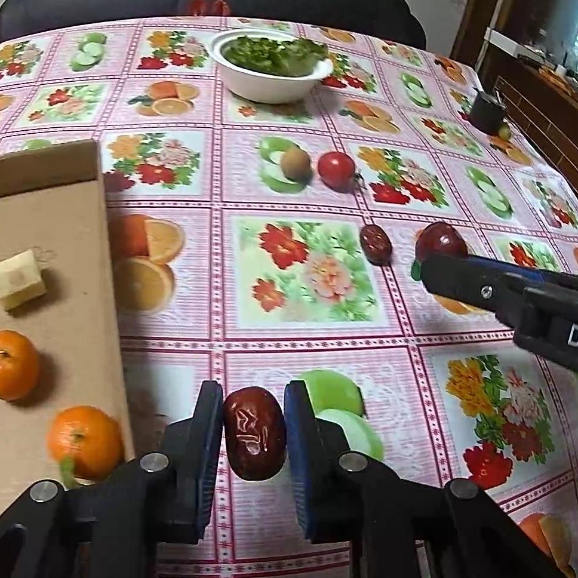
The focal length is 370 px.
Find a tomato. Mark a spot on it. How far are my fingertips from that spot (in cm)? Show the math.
Where the fingertips would meet: at (251, 392), depth ≈ 13.1 cm
Tomato: at (338, 171), depth ≈ 28.7 cm
Ahead = object depth - fingertip depth = 28.7 - 13.1 = 15.6 cm
Right of the fingertips ≈ 7.2 cm
Down from the fingertips ≈ -13.9 cm
Total distance = √(ahead² + right² + down²) = √(15.6² + 7.2² + (-13.9)²) = 22.1 cm
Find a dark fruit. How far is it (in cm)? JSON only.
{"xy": [378, 249], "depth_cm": 24.8}
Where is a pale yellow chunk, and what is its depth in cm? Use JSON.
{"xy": [17, 279], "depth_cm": 18.2}
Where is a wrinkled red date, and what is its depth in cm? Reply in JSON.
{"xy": [255, 434], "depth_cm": 10.6}
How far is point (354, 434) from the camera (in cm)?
18.2
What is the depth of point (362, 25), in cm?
115.9
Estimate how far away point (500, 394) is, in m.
0.200
